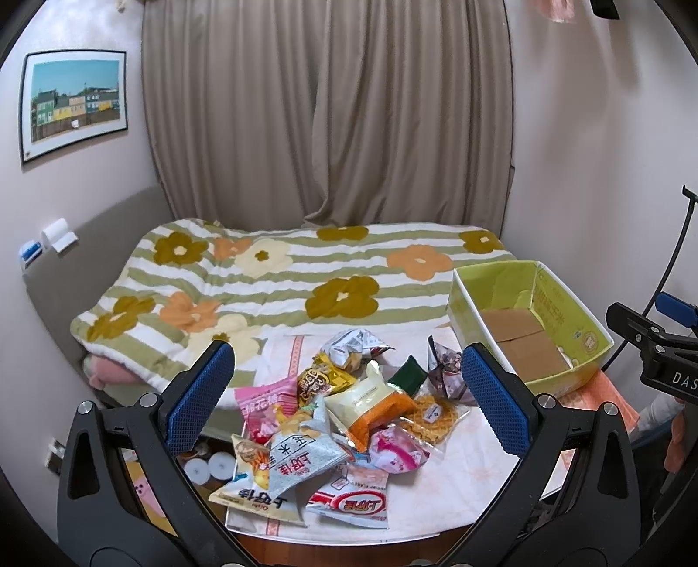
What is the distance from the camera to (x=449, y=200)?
1.548 m

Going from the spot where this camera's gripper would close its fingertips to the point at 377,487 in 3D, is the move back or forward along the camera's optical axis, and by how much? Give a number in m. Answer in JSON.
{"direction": "forward", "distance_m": 0.118}

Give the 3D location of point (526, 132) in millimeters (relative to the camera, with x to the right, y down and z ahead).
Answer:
(979, -743, 1091)

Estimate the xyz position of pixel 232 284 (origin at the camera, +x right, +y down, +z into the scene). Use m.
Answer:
(-0.501, 0.073, 1.088)

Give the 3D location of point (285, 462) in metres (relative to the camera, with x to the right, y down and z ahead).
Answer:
(-0.072, 0.225, 0.243)

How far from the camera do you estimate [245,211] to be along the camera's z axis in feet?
5.222

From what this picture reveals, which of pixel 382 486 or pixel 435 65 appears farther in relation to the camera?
pixel 435 65

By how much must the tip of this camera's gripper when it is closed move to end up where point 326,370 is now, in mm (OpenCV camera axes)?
(-36, 139, 298)

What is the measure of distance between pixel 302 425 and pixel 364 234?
1190mm

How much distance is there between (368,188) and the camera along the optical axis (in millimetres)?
1542

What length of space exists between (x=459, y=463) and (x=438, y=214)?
1.506 meters

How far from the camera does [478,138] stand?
4.327ft

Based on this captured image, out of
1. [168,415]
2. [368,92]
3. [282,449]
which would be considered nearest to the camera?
[168,415]

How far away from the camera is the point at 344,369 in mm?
432

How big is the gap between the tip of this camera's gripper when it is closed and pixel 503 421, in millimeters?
83

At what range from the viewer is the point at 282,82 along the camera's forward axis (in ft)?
3.975

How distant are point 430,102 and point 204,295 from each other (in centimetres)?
152.8

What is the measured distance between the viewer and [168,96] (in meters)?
1.141

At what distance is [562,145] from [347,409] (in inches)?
52.97

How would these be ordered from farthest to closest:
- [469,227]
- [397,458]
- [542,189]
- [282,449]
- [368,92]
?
[469,227], [368,92], [542,189], [397,458], [282,449]

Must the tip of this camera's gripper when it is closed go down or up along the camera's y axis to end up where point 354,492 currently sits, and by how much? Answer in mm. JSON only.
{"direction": "down", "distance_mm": 231}

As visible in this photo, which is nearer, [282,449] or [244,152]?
[282,449]

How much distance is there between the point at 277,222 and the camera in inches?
63.46

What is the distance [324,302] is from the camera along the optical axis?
3.206 feet

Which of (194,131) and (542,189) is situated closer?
(542,189)

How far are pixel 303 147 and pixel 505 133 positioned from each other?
46.93 inches

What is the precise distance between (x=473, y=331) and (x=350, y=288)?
64.7cm
